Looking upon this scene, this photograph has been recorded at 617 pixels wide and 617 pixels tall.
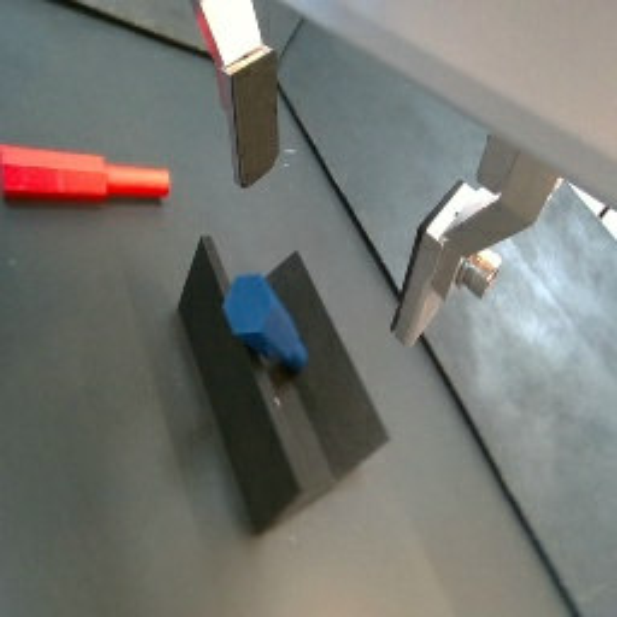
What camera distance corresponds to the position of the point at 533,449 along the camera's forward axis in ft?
1.073

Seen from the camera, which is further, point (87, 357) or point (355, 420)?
point (355, 420)

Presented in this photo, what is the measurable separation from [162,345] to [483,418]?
0.281 m

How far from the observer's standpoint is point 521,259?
37.6 centimetres

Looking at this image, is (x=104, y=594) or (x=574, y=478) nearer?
(x=104, y=594)

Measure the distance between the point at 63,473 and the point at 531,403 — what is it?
35.7cm

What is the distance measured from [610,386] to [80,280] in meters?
0.422

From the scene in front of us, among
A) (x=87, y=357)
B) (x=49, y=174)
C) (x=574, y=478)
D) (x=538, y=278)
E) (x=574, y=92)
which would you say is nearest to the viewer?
(x=574, y=92)

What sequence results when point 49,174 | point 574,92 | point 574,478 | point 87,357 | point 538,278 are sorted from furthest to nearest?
point 538,278 > point 574,478 > point 49,174 > point 87,357 > point 574,92

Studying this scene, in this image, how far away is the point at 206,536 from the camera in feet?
0.611

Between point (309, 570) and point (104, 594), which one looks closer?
point (104, 594)

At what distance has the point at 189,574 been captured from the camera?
0.174 metres

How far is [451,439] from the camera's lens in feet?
1.072

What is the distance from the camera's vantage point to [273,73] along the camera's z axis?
19.3 cm

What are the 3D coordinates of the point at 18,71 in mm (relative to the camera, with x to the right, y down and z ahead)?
(-211, -134, 278)

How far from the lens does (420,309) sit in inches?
5.96

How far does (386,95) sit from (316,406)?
341mm

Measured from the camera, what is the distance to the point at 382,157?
0.440 meters

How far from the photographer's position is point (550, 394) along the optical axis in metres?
0.336

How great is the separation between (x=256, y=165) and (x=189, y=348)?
94 millimetres

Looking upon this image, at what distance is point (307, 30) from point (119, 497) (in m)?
0.508

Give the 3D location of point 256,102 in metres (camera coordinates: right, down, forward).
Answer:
(-0.023, -0.080, 0.193)

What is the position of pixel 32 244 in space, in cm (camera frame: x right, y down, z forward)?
(-15.5, -2.9, 21.5)
